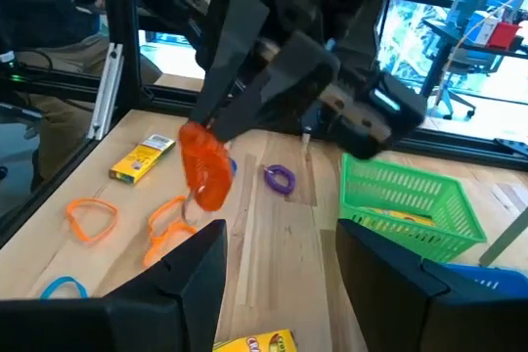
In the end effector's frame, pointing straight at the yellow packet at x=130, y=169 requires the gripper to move down.
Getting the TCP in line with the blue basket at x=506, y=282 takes 21.8 cm to the right and 13.7 cm down.
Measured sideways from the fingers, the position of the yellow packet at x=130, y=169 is 17.2 cm to the left.
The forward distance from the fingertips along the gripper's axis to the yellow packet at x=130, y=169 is 28.1 cm.
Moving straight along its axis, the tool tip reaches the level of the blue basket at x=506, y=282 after 14.0 cm.
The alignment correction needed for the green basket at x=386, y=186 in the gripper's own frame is 16.4 cm to the right and 10.9 cm down.
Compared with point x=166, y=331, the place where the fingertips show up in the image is higher.
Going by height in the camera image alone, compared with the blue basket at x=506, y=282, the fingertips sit higher.
